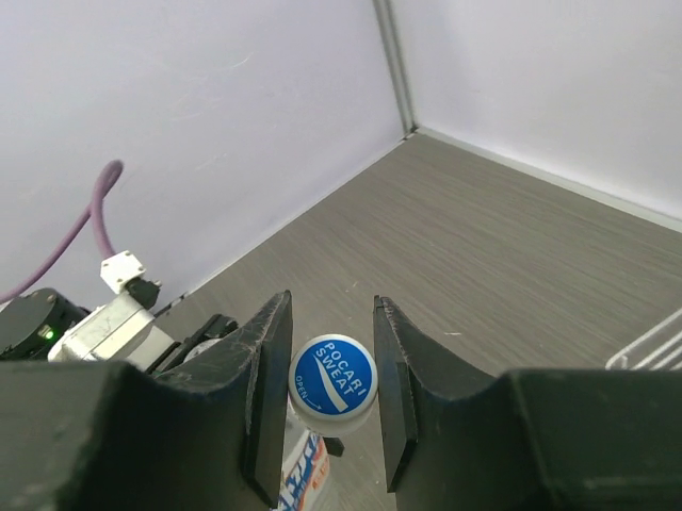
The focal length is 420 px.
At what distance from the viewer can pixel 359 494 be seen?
1.559 feet

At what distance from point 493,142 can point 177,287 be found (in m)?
0.70

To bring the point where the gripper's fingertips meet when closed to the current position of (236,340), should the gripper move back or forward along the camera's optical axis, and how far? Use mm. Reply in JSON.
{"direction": "back", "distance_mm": 51}

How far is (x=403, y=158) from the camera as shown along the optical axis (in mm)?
893

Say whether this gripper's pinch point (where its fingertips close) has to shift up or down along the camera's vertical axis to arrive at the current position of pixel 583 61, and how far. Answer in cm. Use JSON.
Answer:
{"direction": "up", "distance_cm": 28.8}

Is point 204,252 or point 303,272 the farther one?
point 204,252

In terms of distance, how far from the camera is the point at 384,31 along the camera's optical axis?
841mm

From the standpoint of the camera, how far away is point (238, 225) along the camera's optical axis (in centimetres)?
87.6

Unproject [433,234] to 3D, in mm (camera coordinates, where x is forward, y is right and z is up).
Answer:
(715, 155, 34)

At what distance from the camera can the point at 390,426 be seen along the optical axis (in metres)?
0.11

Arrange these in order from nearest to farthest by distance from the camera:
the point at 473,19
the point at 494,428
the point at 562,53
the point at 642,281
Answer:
the point at 494,428, the point at 642,281, the point at 562,53, the point at 473,19

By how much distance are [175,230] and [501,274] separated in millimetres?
596

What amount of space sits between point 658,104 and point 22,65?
85.1 cm

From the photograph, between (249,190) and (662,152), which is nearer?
(662,152)

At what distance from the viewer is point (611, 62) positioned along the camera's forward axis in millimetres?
546

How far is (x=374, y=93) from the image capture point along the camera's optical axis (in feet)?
2.98

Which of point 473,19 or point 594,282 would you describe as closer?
point 594,282

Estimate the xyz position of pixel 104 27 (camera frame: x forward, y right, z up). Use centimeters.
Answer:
(60.1, -34.6, 33.2)

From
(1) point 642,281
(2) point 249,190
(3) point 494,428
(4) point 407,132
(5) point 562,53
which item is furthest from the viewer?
(4) point 407,132

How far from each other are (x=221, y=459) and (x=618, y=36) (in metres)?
0.66

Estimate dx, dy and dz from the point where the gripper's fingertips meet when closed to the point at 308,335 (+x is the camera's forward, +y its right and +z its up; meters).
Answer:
(0.502, -0.050, -0.108)

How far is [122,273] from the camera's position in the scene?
0.25 metres

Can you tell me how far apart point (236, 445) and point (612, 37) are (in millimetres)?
660

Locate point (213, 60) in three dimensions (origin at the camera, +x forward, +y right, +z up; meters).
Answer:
(0.701, -0.218, 0.330)

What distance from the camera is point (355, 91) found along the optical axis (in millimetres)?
879

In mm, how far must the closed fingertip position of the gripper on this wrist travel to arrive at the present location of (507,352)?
453

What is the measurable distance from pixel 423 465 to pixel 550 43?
0.69 m
